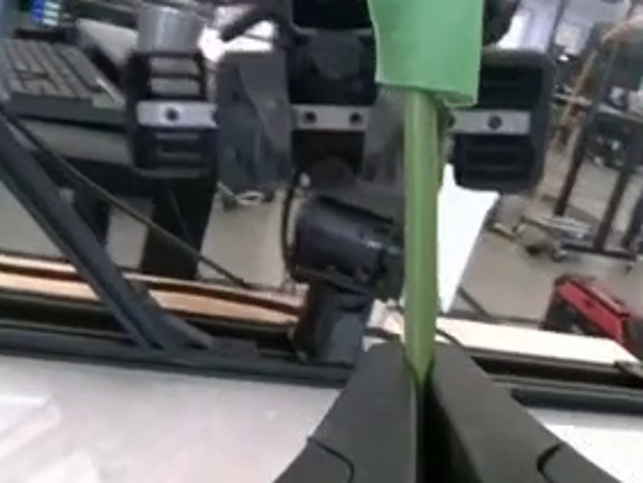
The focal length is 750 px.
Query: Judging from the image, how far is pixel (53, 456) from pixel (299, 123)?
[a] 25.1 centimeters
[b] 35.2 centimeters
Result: [a]
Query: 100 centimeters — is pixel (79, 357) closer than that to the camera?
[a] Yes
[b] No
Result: [a]
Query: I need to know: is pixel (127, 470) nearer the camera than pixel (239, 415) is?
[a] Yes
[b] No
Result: [a]
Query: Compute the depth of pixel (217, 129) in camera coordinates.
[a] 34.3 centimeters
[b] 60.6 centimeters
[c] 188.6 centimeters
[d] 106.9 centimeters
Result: [a]
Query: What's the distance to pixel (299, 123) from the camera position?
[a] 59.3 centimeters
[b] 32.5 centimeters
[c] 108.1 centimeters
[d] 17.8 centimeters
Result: [b]
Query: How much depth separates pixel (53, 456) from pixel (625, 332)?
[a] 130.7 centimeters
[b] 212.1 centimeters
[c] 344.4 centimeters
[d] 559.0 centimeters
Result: [b]
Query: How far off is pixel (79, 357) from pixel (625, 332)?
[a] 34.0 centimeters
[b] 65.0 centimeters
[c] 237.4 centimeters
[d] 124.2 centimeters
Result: [c]
